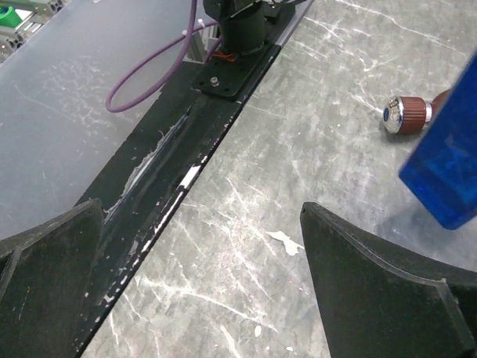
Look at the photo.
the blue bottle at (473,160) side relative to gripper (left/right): right
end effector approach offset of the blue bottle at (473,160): 6 centimeters
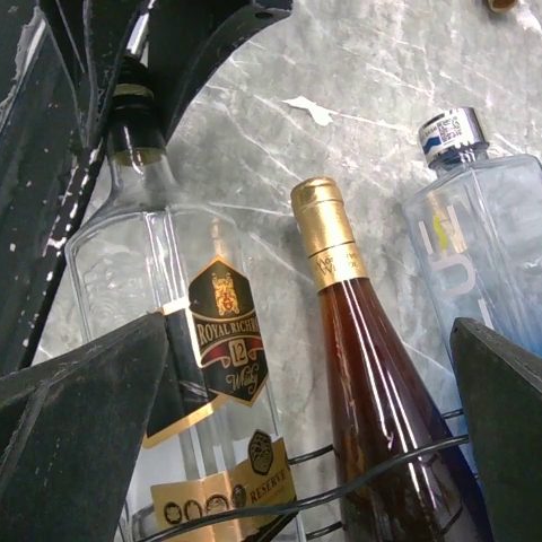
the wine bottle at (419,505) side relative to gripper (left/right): right
